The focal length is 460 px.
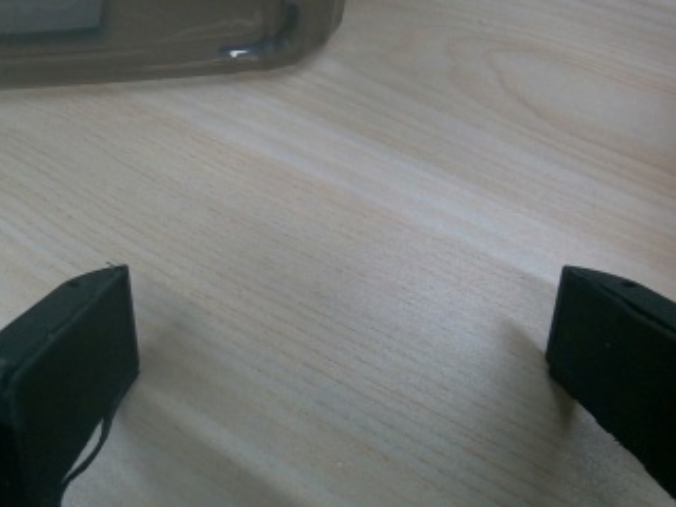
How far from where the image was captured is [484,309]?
0.109m

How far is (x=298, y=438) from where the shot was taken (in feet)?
0.305

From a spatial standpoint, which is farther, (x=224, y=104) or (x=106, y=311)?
(x=224, y=104)

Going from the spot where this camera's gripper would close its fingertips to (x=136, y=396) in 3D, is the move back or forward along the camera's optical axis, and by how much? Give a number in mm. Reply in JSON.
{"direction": "back", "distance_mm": 19}

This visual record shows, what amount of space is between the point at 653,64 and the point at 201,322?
6.21 inches

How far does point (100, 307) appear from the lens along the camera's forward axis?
69mm

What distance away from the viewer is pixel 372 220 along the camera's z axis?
118 millimetres

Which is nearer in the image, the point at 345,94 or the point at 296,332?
the point at 296,332

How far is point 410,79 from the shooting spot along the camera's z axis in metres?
0.142

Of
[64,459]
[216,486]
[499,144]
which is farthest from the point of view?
[499,144]

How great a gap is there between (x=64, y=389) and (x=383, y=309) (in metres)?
0.067

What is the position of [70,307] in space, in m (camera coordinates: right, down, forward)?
(-0.040, 0.008, 0.065)

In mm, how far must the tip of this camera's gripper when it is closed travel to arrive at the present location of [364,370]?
23

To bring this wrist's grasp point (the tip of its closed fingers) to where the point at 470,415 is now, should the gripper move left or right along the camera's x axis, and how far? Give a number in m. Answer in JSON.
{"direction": "right", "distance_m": 0.028}

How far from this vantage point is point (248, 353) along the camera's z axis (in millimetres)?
100

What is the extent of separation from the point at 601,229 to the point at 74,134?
144 mm

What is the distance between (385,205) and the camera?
4.74 inches

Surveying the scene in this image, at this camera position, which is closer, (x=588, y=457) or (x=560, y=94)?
(x=588, y=457)

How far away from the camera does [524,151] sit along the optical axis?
0.432ft

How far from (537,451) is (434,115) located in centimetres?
9.1

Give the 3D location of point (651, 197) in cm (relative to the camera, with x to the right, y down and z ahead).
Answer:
(8.2, -1.5, 12.7)

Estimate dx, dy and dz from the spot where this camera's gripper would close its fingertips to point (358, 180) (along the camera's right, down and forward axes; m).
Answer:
(0.005, -0.026, 0.011)

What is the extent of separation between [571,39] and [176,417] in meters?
0.163

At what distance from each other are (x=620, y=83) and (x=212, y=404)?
0.150 m

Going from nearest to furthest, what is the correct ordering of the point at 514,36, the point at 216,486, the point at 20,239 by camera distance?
the point at 216,486 < the point at 20,239 < the point at 514,36

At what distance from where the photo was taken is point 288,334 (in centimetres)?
10.3

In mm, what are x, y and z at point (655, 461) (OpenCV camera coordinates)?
(45, 30, 69)
